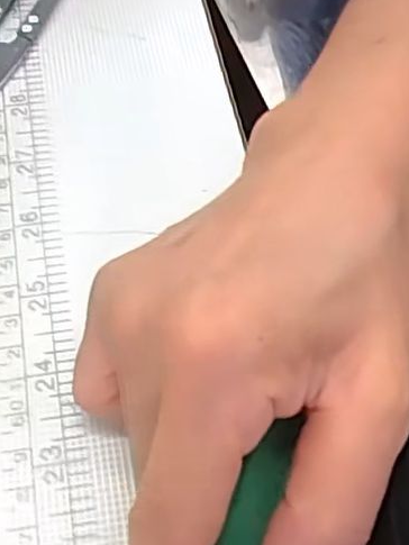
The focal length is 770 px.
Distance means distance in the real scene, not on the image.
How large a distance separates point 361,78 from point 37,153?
0.360 ft

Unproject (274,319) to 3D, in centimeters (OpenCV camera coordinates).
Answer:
(1.4, 0.9, 15.6)

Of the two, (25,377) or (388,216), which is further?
(25,377)

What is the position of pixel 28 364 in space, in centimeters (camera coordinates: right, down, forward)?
(-5.1, 2.6, 22.0)

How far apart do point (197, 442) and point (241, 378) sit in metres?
0.015

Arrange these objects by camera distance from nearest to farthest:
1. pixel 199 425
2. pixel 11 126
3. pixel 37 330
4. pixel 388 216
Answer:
pixel 199 425 → pixel 388 216 → pixel 37 330 → pixel 11 126

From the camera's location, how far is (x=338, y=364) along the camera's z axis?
16.7 cm

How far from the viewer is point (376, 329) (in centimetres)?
16.8

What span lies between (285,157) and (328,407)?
64 millimetres

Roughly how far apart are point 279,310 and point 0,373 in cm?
9.8

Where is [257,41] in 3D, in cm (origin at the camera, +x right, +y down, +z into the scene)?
(4.5, -19.6, 64.1)

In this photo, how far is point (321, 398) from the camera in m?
0.168

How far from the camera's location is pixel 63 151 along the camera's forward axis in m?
0.258

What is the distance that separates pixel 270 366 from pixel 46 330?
9.3 centimetres

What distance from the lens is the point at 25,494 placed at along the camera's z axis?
203mm

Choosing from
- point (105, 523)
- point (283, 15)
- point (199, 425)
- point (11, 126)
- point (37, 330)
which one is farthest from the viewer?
point (283, 15)

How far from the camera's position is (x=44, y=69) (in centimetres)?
27.2

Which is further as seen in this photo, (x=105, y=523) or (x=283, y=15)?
(x=283, y=15)

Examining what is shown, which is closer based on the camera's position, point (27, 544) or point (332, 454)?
point (332, 454)

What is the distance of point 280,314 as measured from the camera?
15.7 cm

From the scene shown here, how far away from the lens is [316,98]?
21.1 centimetres

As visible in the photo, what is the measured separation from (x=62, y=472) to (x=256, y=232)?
3.37 inches

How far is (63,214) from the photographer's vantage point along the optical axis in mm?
246
